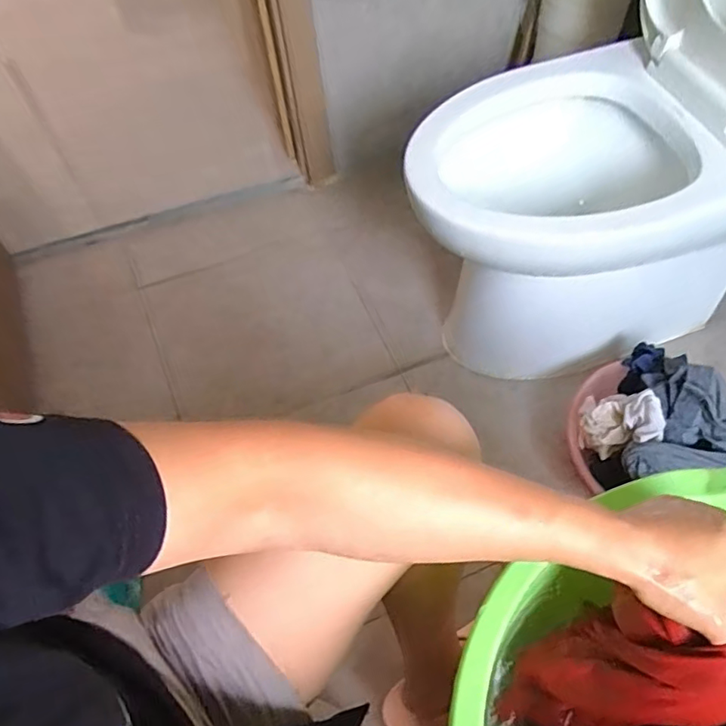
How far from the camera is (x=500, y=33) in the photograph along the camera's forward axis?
50.92 inches

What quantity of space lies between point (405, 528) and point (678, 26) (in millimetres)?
899

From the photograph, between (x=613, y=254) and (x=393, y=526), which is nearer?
(x=393, y=526)

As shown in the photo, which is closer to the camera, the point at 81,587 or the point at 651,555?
the point at 81,587

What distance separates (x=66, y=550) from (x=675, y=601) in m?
0.299

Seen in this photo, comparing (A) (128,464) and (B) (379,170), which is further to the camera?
(B) (379,170)

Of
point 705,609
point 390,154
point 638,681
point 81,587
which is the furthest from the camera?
point 390,154

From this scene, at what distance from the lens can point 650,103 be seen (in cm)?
88.6

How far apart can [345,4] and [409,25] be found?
0.136 metres

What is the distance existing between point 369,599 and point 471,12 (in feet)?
4.001

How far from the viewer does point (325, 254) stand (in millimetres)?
1236

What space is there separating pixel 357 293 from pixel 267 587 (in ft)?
2.730

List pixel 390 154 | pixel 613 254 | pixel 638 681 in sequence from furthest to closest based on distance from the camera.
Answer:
pixel 390 154
pixel 613 254
pixel 638 681

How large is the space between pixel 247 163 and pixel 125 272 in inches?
17.42

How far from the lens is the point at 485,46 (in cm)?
130.5

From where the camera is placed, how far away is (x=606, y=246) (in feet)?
2.428

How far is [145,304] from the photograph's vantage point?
1.224 meters

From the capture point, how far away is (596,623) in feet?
1.243

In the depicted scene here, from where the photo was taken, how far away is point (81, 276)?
130.1 centimetres

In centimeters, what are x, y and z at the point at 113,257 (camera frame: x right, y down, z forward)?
(-49.4, -19.5, 127.2)

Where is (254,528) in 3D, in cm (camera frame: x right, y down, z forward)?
(-5.4, 8.6, 28.3)

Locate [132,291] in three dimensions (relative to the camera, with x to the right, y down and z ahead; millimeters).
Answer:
(-448, -125, 1231)

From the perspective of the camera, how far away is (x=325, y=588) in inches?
16.57
